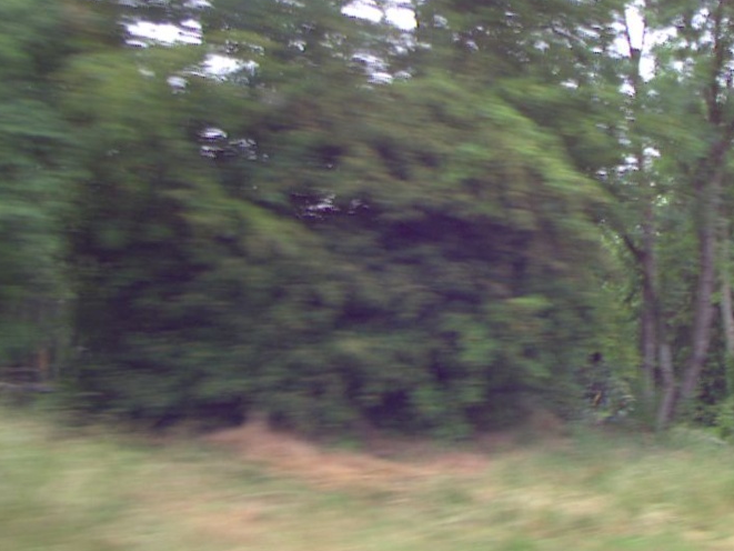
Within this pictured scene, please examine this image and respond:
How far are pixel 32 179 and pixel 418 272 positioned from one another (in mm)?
3581

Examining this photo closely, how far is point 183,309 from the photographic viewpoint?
10.5 meters

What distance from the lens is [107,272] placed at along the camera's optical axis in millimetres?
10697

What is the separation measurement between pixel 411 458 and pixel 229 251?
2492 millimetres

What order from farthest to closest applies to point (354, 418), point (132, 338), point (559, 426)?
point (559, 426) > point (132, 338) > point (354, 418)

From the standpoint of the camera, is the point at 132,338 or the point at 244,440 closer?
the point at 244,440

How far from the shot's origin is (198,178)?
1009 centimetres

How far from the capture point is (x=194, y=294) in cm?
1013

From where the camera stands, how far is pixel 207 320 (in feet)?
35.3

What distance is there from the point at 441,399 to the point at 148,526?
4.87 meters

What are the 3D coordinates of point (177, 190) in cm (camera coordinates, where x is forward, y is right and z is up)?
(967, -164, 70)

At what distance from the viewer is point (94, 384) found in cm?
1027

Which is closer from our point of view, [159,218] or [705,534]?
[705,534]

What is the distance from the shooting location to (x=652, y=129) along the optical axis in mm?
11679

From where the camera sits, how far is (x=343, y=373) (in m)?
10.2

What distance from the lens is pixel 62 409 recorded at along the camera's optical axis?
11.1m

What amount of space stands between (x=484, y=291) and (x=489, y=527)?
355 centimetres

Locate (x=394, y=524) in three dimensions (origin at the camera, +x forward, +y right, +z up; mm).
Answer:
(7675, 199, -1690)

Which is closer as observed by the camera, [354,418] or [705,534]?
[705,534]

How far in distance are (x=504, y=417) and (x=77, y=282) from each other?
207 inches

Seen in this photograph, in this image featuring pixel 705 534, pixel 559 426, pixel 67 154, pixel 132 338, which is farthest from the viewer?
pixel 559 426

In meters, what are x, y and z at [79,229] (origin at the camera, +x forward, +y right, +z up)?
(10.61, -2.73, 0.41)

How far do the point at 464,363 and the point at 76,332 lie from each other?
3.79 m
